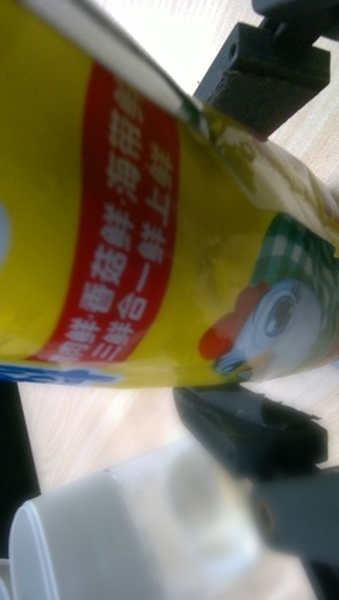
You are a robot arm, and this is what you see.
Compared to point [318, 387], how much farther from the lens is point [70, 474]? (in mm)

241mm.

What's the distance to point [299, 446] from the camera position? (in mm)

66mm.

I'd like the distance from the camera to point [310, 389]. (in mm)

141mm.

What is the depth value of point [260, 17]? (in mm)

155mm.

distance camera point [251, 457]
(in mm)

63mm.

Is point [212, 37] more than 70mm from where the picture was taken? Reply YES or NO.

YES.

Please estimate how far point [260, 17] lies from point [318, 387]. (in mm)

184mm.

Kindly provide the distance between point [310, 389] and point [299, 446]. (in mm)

84mm.

